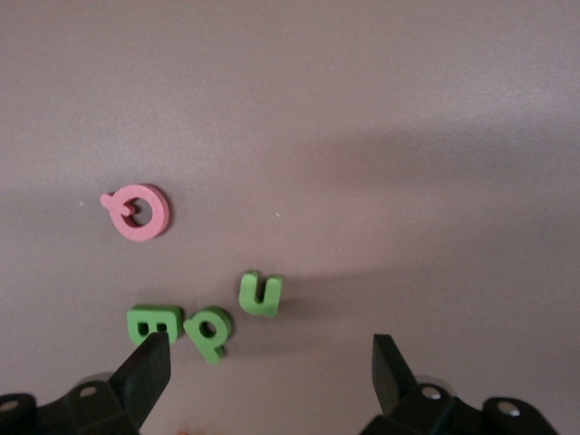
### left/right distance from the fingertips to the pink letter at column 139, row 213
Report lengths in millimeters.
left: 81 mm

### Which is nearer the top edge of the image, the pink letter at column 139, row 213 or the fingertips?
the pink letter at column 139, row 213

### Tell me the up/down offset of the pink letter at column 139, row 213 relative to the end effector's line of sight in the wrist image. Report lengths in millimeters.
up: 63 mm

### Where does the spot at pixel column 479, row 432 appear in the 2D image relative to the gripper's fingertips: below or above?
below

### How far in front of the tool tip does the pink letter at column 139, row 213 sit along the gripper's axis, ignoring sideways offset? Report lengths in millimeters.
approximately 50 mm

